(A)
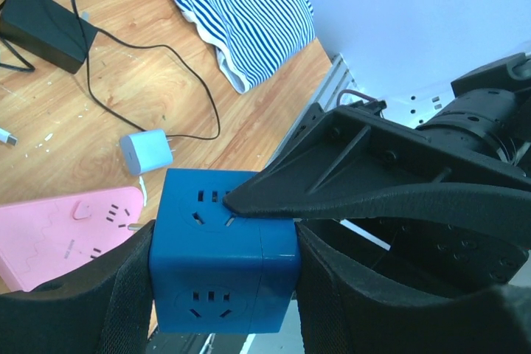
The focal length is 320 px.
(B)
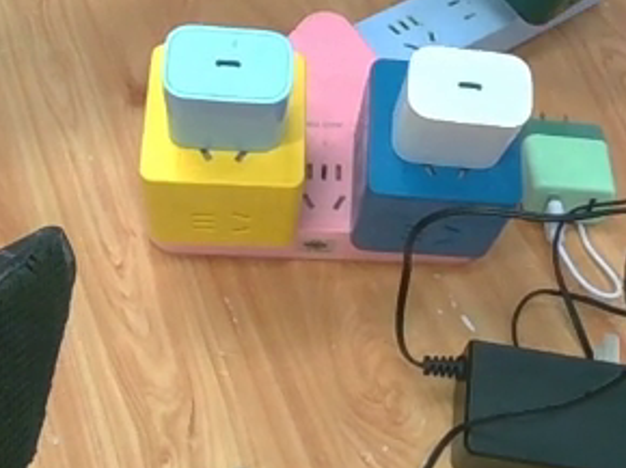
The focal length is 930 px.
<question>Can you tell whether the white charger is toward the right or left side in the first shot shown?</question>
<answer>left</answer>
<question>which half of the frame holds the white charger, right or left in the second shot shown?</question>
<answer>right</answer>
